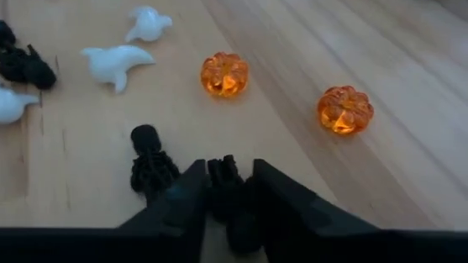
Teleop here, how wide is the orange pumpkin located at (345, 110) so I can set the jaws? Reply in plain English.
2.2 cm wide.
Which object, the orange pumpkin located at (345, 110) or the small white ghost-shaped trinket located at (151, 22), has more distance to the camera? Reply in plain English.
The small white ghost-shaped trinket sits farther back.
What is the direct line distance between the orange pumpkin located at (345, 110) and the small white ghost-shaped trinket located at (151, 22)? Reply in plain English.
~10.6 cm
